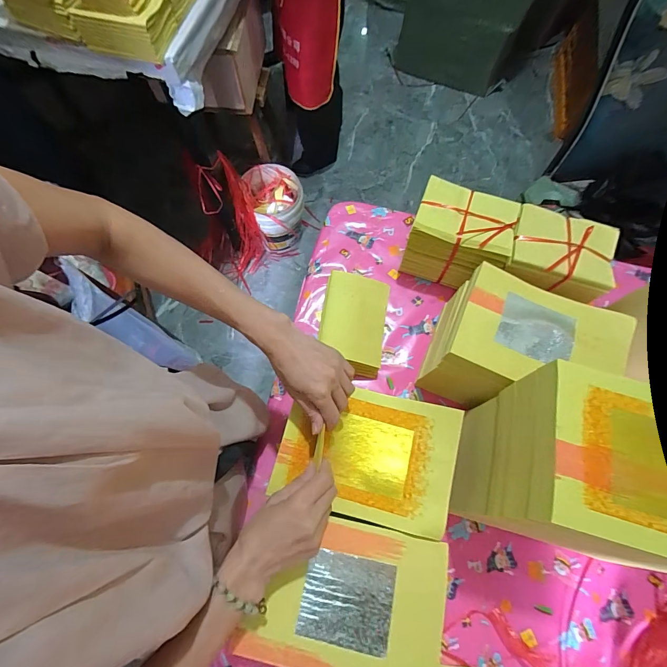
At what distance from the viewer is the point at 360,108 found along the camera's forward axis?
174.8cm

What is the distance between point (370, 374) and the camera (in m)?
0.621

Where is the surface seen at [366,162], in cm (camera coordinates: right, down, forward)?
(15.8, -82.1, 167.9)

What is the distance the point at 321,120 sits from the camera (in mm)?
1554

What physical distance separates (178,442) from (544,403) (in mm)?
363

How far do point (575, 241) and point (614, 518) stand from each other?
42.9 centimetres

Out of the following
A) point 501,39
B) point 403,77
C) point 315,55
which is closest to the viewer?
point 315,55

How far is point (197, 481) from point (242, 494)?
0.543 feet

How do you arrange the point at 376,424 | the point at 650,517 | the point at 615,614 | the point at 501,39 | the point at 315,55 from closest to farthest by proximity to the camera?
1. the point at 650,517
2. the point at 376,424
3. the point at 615,614
4. the point at 315,55
5. the point at 501,39

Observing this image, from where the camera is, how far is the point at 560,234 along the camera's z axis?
57.3 centimetres

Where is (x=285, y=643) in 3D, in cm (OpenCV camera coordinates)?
(-5.4, 34.7, 39.2)

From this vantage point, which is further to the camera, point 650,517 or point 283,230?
point 283,230

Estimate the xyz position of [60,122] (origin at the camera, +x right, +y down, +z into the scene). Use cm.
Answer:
(-99.7, -77.1, 127.8)

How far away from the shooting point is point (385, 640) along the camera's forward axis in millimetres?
391

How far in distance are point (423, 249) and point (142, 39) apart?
71.2 cm

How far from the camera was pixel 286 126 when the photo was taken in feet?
5.306

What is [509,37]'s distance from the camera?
57.60 inches

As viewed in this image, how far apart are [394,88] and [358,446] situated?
6.380 ft

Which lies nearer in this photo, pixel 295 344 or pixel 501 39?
pixel 295 344

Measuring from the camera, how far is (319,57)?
1.126m

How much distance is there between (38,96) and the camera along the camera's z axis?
3.965ft

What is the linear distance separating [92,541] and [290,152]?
1758 millimetres

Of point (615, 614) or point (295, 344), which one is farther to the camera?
point (615, 614)
